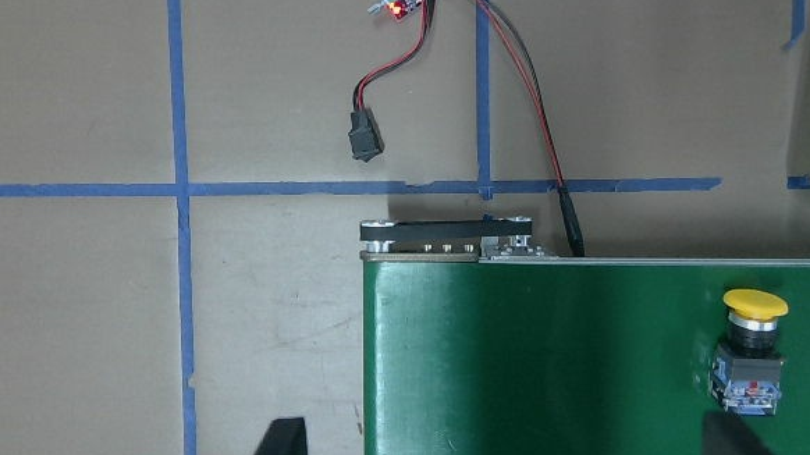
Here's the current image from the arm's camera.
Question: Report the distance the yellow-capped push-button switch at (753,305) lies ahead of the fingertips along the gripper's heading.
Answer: 26.0 centimetres.

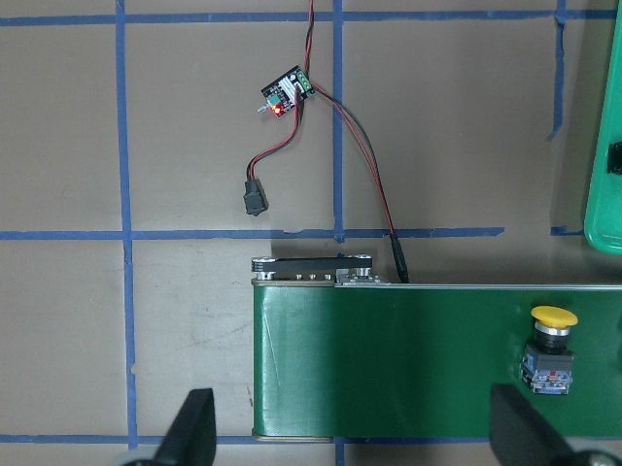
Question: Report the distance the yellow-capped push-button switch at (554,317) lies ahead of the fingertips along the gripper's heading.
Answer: 25.6 centimetres.

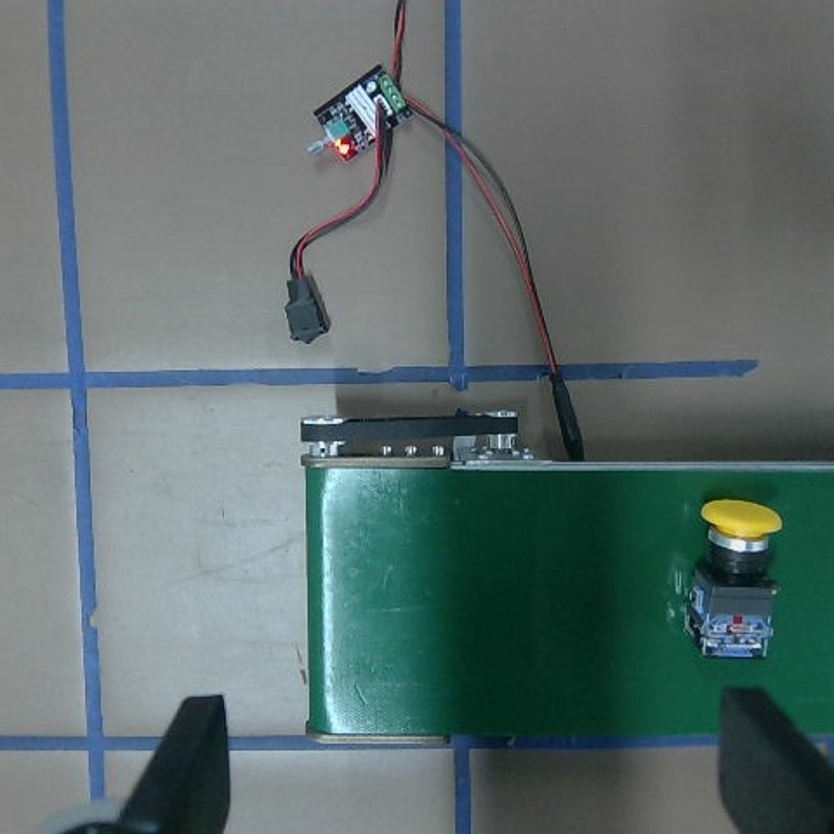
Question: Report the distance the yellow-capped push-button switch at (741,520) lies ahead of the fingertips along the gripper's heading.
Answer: 25.9 centimetres.

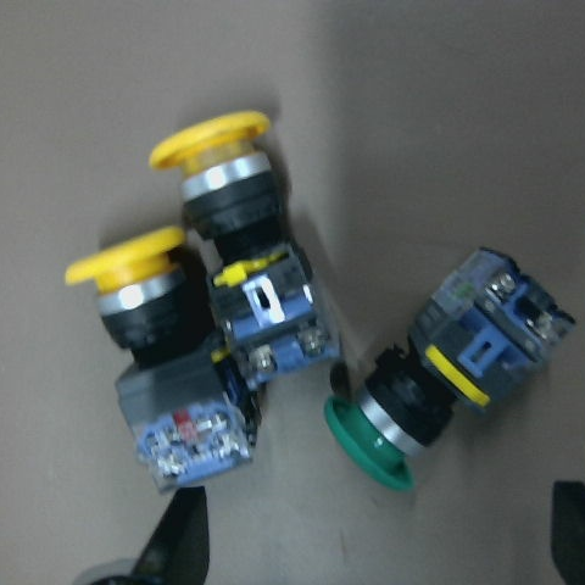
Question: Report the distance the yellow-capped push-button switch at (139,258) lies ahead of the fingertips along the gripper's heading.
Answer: 2.4 centimetres.

